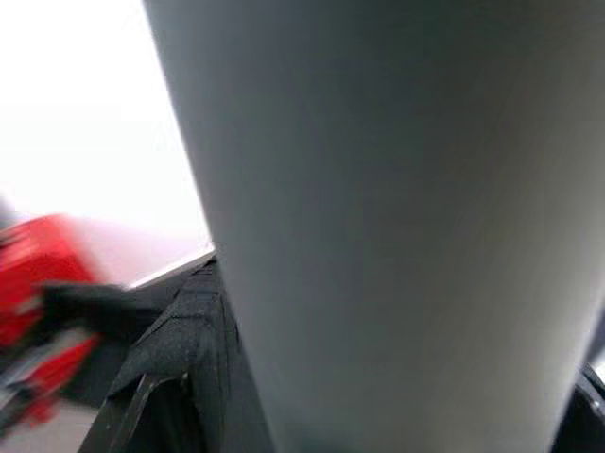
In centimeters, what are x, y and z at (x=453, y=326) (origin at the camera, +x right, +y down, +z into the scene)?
(2.0, 1.4, 5.1)

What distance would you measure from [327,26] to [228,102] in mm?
14

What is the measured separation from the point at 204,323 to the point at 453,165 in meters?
0.051

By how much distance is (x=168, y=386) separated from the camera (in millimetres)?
61

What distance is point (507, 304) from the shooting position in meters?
0.051

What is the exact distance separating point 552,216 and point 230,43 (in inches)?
1.68

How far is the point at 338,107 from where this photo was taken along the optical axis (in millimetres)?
41

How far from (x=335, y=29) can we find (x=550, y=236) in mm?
36

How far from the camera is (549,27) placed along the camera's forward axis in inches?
1.47

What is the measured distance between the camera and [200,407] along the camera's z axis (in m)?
0.063

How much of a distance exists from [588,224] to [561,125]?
0.048ft

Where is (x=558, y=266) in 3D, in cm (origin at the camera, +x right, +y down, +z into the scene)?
(3.3, 0.6, 5.0)

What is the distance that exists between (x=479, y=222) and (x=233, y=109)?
32 mm

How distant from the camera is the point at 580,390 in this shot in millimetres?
63

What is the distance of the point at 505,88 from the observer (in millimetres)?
40

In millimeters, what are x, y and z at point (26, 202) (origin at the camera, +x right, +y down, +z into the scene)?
(-660, -51, 900)

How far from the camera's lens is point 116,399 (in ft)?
0.199

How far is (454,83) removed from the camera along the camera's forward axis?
3.9 centimetres
